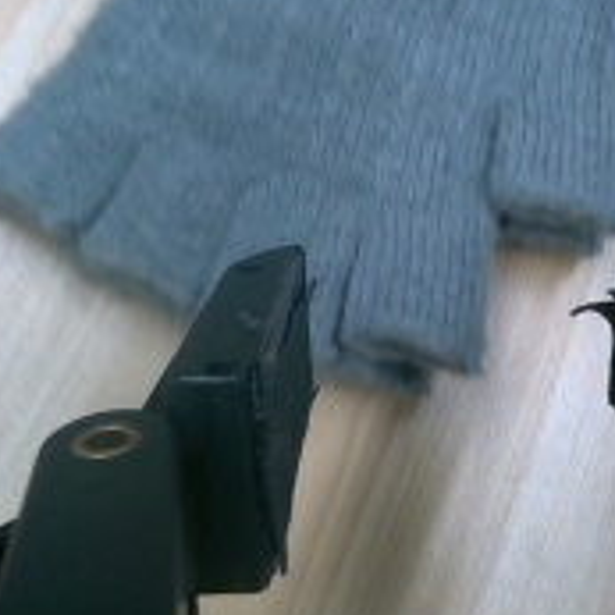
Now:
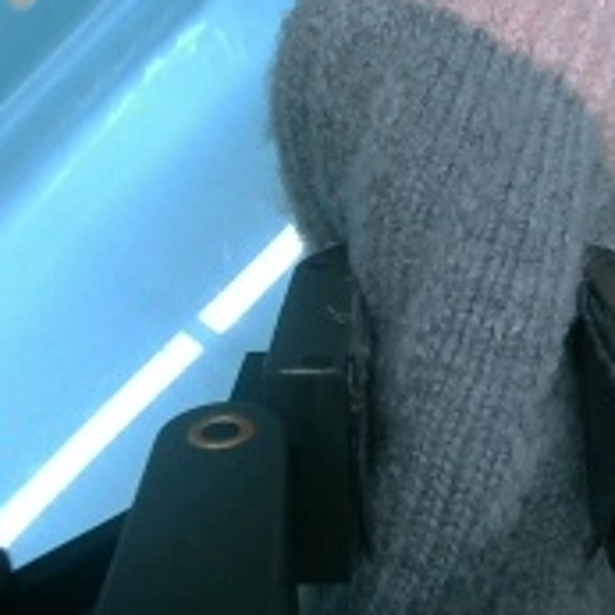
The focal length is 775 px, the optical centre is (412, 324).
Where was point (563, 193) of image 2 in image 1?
moved
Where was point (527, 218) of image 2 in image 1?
moved
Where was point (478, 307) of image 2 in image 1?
moved
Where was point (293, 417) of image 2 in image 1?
on the gripper
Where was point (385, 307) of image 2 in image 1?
moved
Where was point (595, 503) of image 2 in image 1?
on the gripper
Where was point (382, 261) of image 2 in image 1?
moved
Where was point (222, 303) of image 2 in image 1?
out of view
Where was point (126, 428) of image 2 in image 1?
out of view
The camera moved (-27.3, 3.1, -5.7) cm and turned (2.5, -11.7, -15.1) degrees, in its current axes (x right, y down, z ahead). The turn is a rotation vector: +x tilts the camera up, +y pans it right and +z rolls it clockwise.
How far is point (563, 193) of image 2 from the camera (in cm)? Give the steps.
In image 1: it moved, so can't triangulate
Depth ≈ 9.7 cm
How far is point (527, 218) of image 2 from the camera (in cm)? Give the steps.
In image 1: it moved, so can't triangulate
Depth ≈ 9.4 cm
